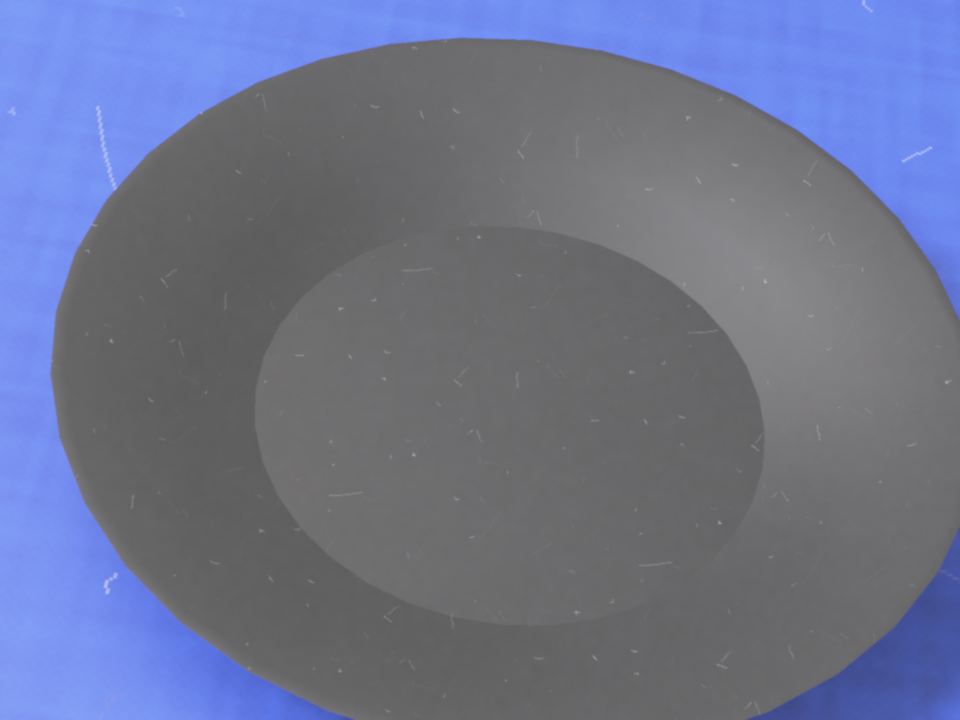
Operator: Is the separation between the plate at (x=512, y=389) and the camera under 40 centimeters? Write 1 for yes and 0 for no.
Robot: 0
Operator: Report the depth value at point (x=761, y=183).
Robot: About 54.7 centimeters
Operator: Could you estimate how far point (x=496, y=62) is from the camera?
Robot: About 55.9 centimeters
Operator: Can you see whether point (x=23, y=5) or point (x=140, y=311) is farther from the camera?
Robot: Point (x=23, y=5)
